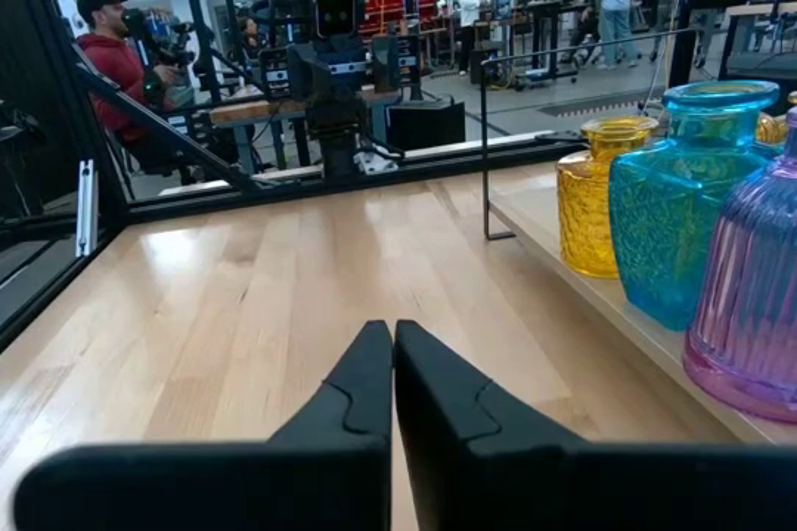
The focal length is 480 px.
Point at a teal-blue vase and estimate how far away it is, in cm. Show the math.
Pixel: (673, 177)
Endpoints: (626, 293), (734, 81)
Span in the image = sqrt((734 - 626)^2 + (293 - 81)^2) = 238 px
Physical span: about 12.8 cm
Depth = focal length * physical span / span in the image = 480 * 12.8 / 238 = 25.8 cm
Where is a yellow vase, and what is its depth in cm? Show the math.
Pixel: (617, 134)
Endpoints: (573, 269), (614, 117)
Span in the image = sqrt((614 - 573)^2 + (269 - 117)^2) = 157 px
Physical span: about 10.9 cm
Depth = focal length * physical span / span in the image = 480 * 10.9 / 157 = 33.3 cm
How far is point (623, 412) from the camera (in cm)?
28.1
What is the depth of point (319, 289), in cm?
47.3
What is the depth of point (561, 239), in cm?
36.5
